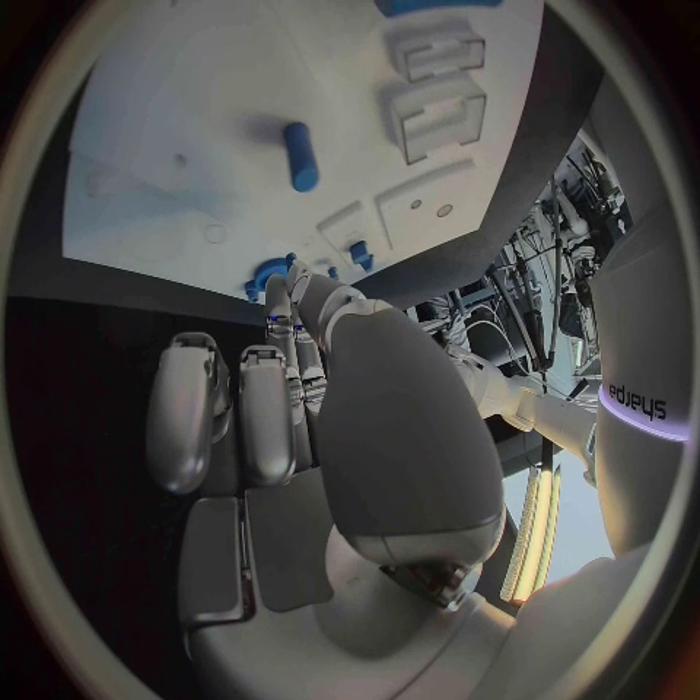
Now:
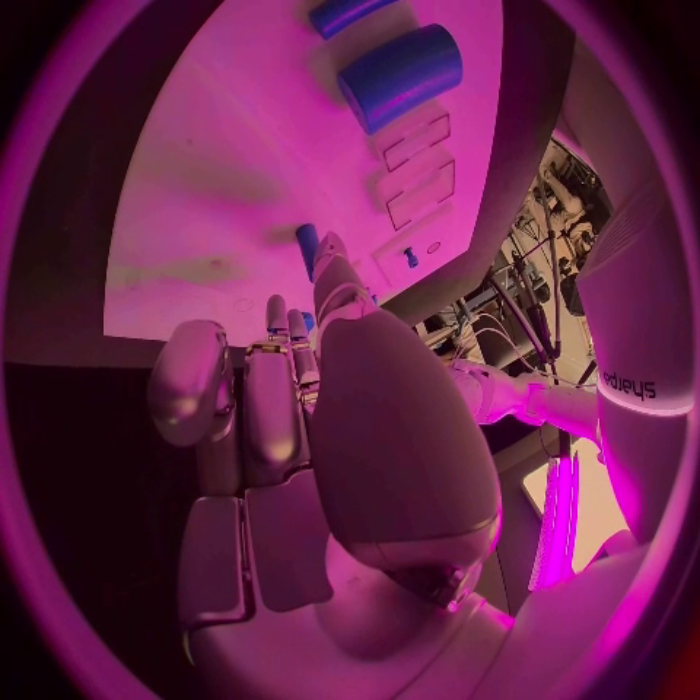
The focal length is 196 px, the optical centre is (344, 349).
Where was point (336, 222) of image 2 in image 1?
[336, 138]
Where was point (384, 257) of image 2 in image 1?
[388, 205]
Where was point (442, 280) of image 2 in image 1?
[445, 260]
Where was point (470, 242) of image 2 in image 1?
[481, 222]
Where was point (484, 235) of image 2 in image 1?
[497, 218]
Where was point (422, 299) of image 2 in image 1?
[421, 278]
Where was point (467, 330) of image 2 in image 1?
[458, 326]
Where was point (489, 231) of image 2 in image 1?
[502, 214]
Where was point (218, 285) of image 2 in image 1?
[185, 198]
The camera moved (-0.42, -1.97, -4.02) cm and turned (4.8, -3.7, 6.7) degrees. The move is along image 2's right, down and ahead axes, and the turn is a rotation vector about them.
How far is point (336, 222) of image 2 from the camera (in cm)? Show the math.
In image 1: (336, 138)
Lens distortion: too large to triangulate
Estimated depth ≈ 15.8 cm
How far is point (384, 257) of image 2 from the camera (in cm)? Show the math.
In image 1: (388, 205)
Lens distortion: too large to triangulate
Estimated depth ≈ 23.3 cm
